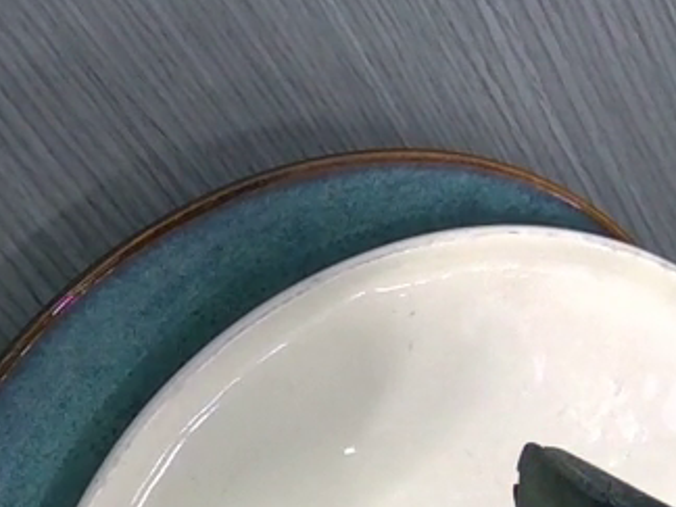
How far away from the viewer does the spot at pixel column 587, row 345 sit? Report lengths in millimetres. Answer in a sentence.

The camera is separated from the spot at pixel column 587, row 345 by 207 mm.

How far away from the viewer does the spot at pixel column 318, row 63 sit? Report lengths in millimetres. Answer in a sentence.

The camera is separated from the spot at pixel column 318, row 63 by 204 mm.

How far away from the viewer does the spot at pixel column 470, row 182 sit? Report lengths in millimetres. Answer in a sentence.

The camera is separated from the spot at pixel column 470, row 182 by 196 mm.

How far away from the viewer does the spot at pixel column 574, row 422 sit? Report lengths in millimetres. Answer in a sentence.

The camera is separated from the spot at pixel column 574, row 422 by 208 mm.

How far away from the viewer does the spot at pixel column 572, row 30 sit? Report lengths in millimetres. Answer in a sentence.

The camera is separated from the spot at pixel column 572, row 30 by 235 mm.

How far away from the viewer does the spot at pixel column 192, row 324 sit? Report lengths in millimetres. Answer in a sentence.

The camera is separated from the spot at pixel column 192, row 324 by 172 mm.

